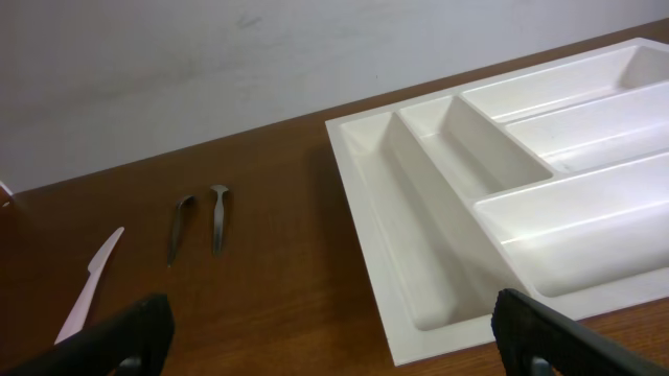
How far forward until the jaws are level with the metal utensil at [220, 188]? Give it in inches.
Approx. 14.0 in

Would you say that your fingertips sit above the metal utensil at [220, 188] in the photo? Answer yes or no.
No

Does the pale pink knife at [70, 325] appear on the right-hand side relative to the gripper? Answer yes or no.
No

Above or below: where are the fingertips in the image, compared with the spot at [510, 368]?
Above

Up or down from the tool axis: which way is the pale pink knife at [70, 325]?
Down

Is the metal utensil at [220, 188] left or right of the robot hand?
Left

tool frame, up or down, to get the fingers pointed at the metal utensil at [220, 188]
Down

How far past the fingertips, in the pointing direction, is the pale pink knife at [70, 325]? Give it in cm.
Approx. 16.7 cm

